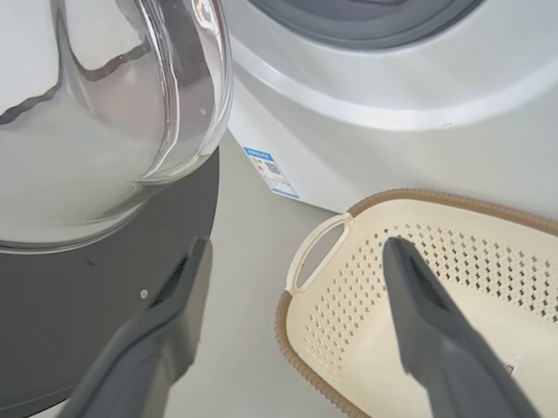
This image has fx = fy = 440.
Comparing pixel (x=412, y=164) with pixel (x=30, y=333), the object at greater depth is pixel (x=412, y=164).
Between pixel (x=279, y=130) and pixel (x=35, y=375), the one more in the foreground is pixel (x=35, y=375).
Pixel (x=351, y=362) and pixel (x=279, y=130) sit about 13 inches from each other.
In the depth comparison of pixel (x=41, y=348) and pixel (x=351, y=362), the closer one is pixel (x=41, y=348).
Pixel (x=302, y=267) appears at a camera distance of 20 inches.
